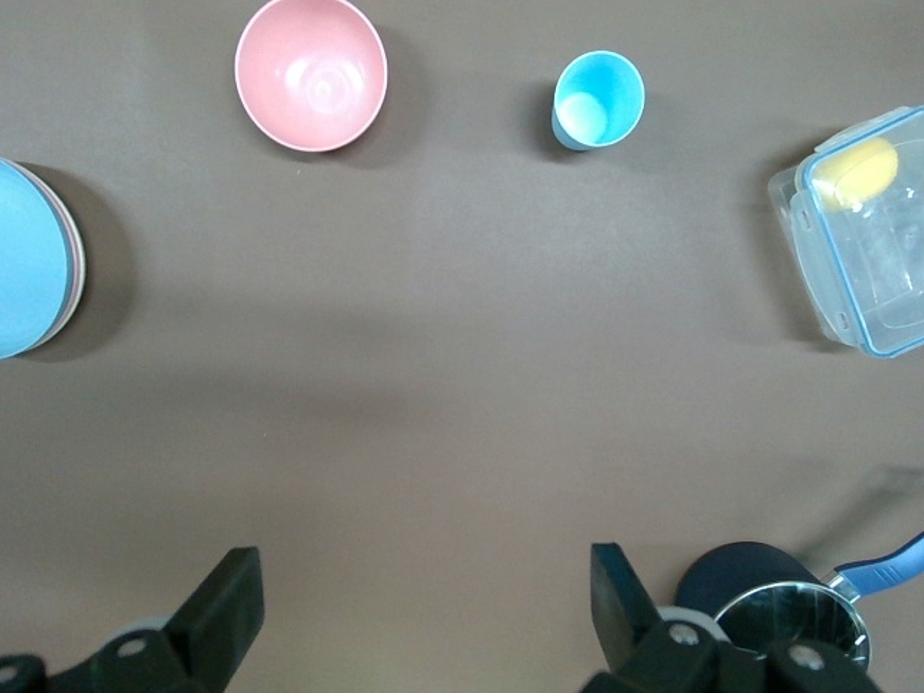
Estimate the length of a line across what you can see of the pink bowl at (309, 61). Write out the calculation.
True size: about 13.5 cm
Edge pixels: (236, 75), (386, 75)
Size in the image = 386 - 236 = 150 px
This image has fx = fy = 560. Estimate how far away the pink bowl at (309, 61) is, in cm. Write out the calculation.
Distance from the camera = focal length * true size / size in the image = 560 * 13.5 / 150 = 50.4 cm
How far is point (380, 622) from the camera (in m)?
0.643
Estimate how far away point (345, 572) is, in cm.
63.2
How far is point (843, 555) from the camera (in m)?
0.631
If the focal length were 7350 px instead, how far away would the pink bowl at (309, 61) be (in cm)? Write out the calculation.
Distance from the camera = focal length * true size / size in the image = 7350 * 13.5 / 150 = 661.5 cm
